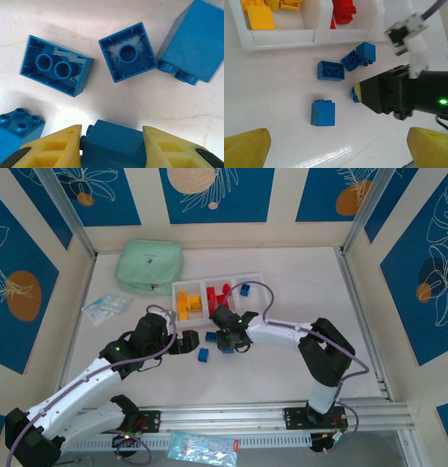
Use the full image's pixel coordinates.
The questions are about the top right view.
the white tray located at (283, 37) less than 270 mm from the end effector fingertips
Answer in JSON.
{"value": true}
